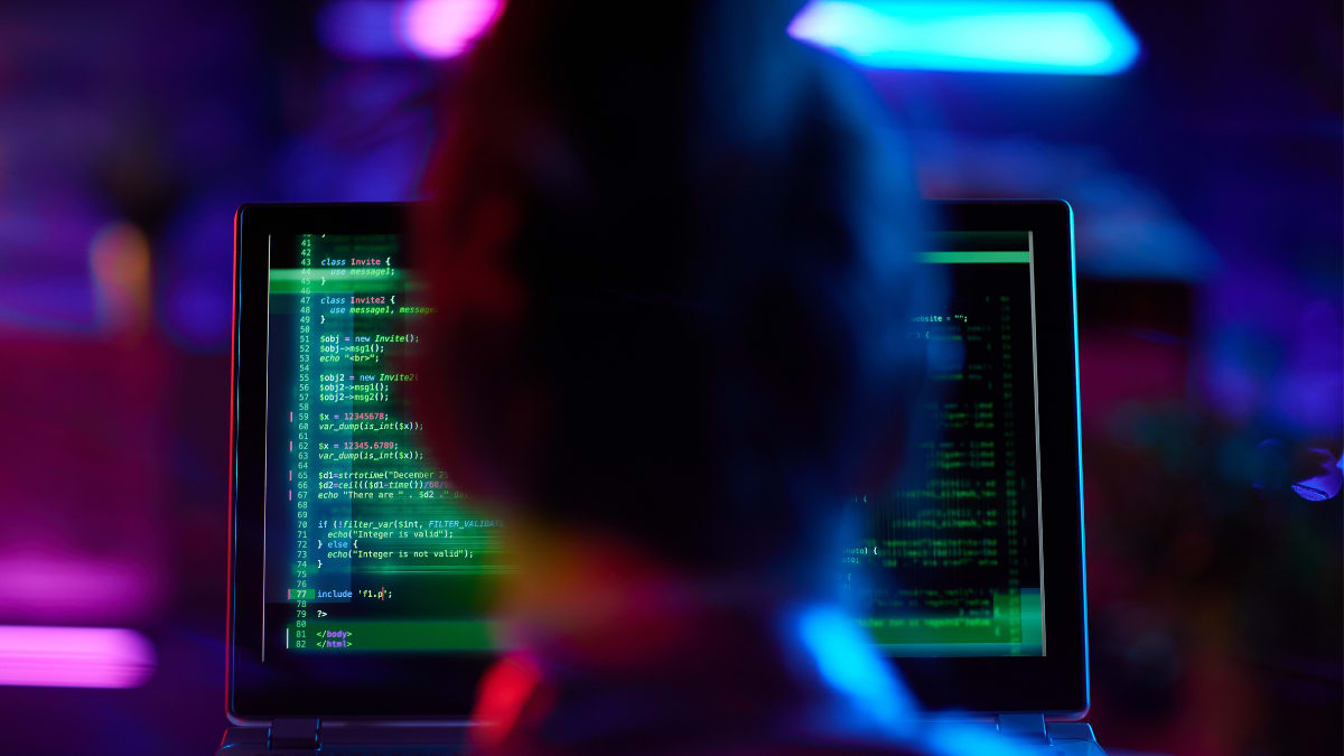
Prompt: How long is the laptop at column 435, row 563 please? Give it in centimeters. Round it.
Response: Roughly 36cm

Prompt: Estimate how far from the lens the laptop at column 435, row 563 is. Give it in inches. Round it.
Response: Roughly 17in

